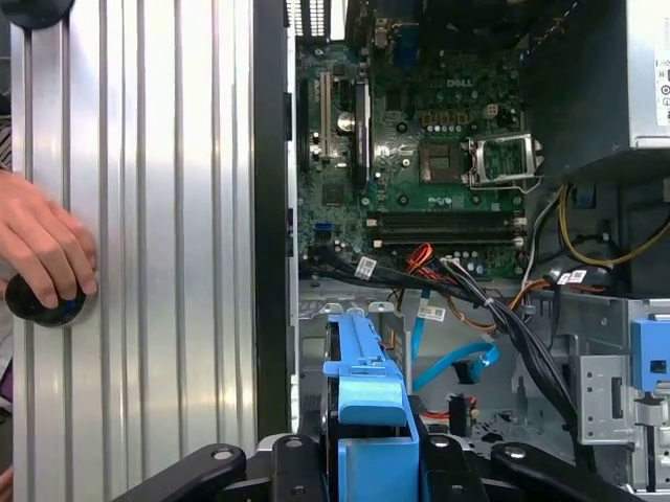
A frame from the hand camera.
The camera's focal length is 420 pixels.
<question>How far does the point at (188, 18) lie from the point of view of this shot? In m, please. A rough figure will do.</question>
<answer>around 0.44 m</answer>
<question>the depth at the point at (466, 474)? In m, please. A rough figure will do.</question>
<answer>around 0.09 m</answer>
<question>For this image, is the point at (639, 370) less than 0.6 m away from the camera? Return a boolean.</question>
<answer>true</answer>
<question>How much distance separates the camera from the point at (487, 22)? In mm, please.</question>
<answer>around 352 mm</answer>
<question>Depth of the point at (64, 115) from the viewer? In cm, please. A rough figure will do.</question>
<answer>around 44 cm</answer>
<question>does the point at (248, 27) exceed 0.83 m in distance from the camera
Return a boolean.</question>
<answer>false</answer>
